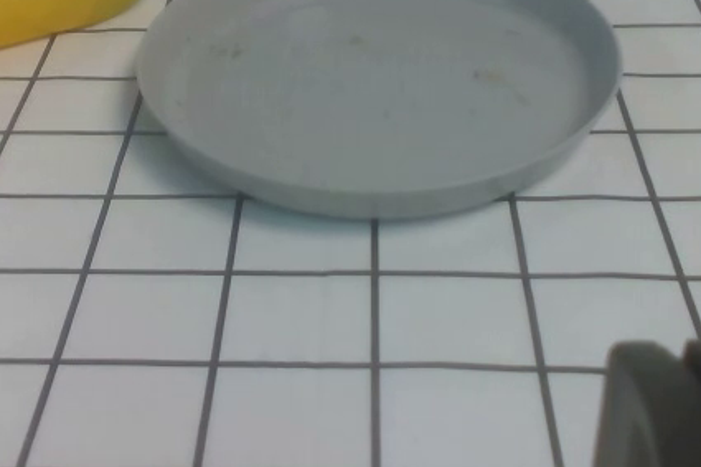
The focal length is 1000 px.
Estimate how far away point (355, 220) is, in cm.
35.5
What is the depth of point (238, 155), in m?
0.38
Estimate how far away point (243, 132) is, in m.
0.39
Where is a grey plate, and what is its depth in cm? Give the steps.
Location: (378, 63)
Endpoints: (137, 79), (619, 79)
Size in pixels = 619 - 137 = 482 px
Physical size: about 18.9 cm
Distance = focal length * physical size / size in pixels = 1000 * 18.9 / 482 = 39.2 cm
